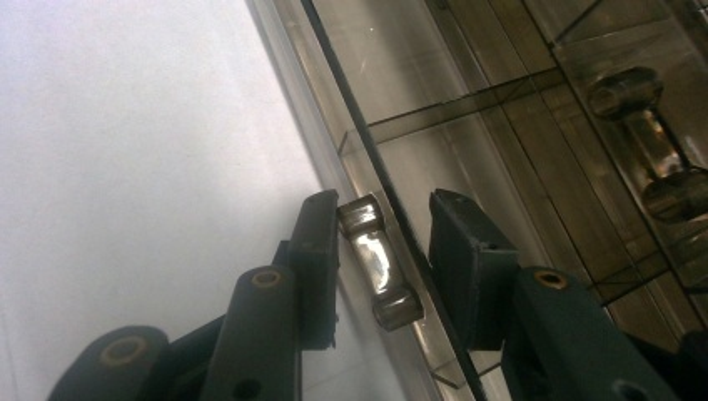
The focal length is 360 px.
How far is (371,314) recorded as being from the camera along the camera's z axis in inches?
4.02

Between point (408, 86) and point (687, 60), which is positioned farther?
point (408, 86)

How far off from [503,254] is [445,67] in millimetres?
92

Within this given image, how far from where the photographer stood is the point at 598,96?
0.082 m

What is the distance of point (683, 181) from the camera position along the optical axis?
0.250 ft

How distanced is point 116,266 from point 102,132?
1.64 inches

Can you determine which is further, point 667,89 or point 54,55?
point 54,55

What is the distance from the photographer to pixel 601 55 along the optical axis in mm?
88

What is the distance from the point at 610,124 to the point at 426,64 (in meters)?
0.071

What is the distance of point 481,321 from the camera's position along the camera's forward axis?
7.3 cm

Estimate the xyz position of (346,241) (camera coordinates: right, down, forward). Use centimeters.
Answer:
(-0.2, 1.1, 9.4)

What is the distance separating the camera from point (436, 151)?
4.44 inches

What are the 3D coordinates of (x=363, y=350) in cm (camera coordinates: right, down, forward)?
(0.3, 4.5, 10.8)

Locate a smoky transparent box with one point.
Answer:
(501, 126)

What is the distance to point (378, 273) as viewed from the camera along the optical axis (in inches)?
3.51

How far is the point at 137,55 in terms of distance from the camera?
119 mm

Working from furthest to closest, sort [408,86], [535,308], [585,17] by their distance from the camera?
1. [408,86]
2. [585,17]
3. [535,308]

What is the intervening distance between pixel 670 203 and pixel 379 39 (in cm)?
10.3
